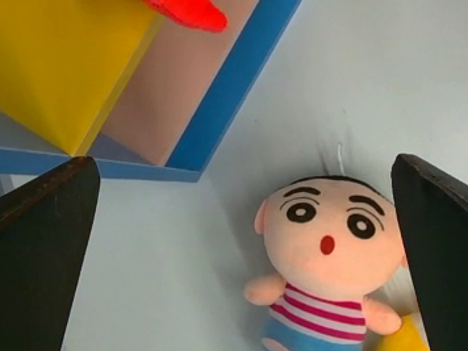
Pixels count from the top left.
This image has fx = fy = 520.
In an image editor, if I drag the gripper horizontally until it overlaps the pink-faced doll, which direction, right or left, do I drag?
Right.
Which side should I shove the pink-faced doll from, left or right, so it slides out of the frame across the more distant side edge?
Right.
